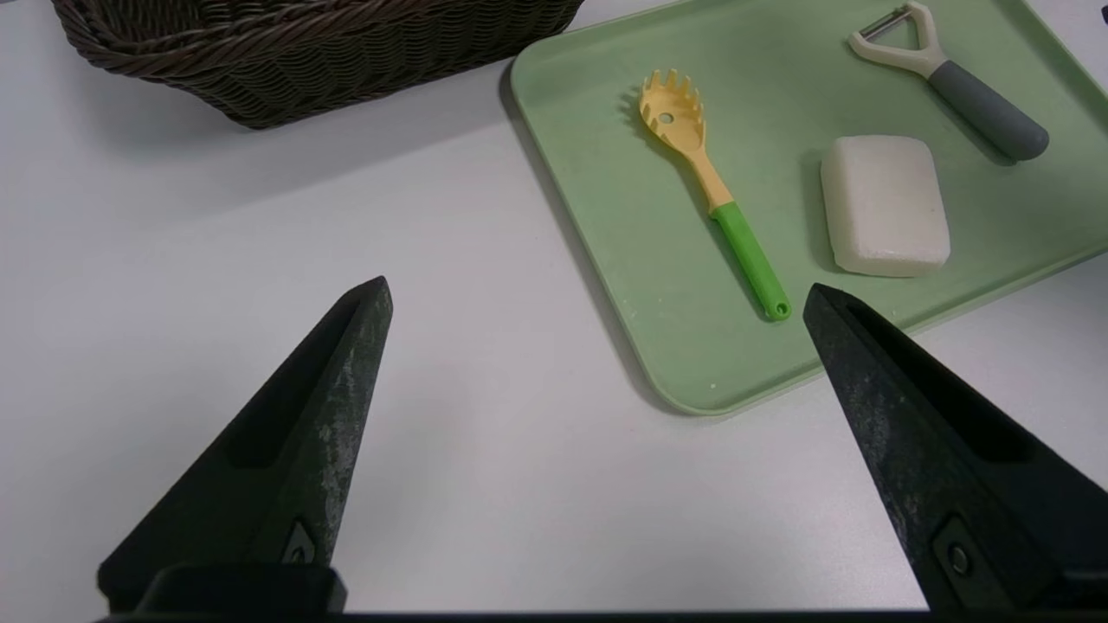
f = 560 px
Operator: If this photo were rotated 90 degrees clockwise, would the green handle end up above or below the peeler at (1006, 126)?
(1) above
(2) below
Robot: (1) above
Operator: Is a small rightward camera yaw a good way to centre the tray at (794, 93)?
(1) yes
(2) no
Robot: (1) yes
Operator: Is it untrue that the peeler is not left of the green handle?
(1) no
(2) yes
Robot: (1) no
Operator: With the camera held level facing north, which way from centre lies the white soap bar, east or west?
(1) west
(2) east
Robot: (2) east
